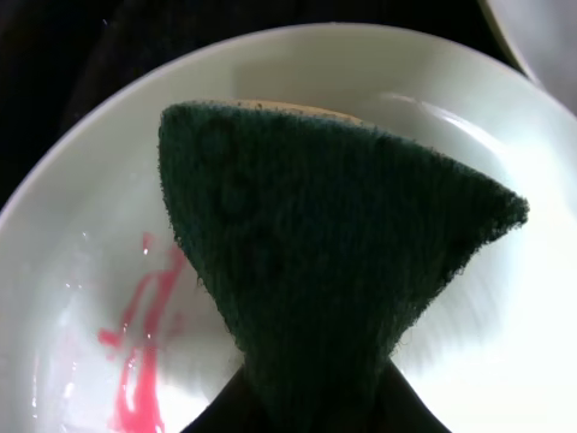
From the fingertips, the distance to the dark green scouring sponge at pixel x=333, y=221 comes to 4.7 centimetres.
